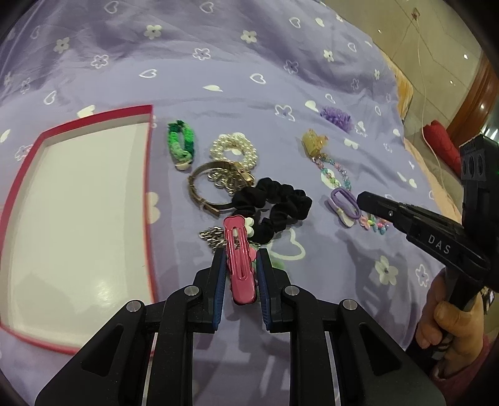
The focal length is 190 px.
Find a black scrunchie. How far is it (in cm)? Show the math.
Pixel: (290, 202)
Opposite edges: (256, 184), (284, 228)
Size in pixels = √((284 - 256)² + (228 - 184)²) = 52 px
True size ≈ 4.8 cm
Depth = focal length · true size / size in pixels = 190 · 4.8 / 52 = 17.5 cm
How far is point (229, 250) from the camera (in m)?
0.118
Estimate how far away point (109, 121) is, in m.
0.215
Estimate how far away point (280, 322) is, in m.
0.066
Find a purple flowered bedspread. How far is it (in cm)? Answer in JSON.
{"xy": [253, 68], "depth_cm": 38.8}
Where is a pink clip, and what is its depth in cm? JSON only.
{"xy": [243, 288], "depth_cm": 10.6}
